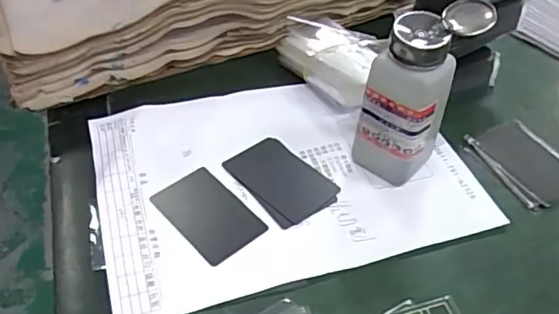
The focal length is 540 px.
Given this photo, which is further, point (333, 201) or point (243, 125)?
point (243, 125)

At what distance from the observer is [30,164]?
1554 millimetres

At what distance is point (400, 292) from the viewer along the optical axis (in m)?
0.365

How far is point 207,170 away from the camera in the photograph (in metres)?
0.447

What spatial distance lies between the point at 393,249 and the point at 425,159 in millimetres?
99

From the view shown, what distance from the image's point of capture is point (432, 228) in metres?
0.407

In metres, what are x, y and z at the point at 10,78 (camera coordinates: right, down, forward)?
(-0.234, -0.067, 0.472)

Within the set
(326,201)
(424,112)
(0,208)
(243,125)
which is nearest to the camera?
(424,112)

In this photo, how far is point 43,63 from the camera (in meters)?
0.469

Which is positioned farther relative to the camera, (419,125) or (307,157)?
(307,157)

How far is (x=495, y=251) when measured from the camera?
0.390 m

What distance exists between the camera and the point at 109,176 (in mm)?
434

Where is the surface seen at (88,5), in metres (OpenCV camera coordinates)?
(-0.174, -0.138, 0.499)

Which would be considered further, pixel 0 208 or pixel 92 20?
pixel 0 208

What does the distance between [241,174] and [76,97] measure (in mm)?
182

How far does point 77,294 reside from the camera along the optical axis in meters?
0.374

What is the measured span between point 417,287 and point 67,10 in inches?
15.21

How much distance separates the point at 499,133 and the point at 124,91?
0.348m

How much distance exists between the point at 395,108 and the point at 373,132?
3.4cm

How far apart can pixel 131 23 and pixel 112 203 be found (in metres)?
0.166

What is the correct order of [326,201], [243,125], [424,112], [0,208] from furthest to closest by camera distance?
[0,208]
[243,125]
[326,201]
[424,112]

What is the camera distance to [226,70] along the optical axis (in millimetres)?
554

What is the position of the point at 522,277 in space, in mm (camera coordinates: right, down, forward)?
(171, 85, 375)
